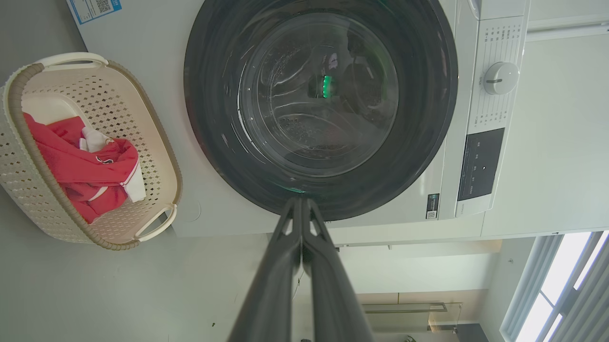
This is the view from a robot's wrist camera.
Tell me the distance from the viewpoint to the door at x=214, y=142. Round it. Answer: about 45 centimeters
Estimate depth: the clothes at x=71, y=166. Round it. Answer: about 32 centimeters
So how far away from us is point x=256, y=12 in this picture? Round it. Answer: about 37 centimeters
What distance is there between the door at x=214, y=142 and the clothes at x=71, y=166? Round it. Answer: about 21 centimeters
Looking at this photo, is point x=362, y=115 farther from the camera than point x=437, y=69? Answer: yes
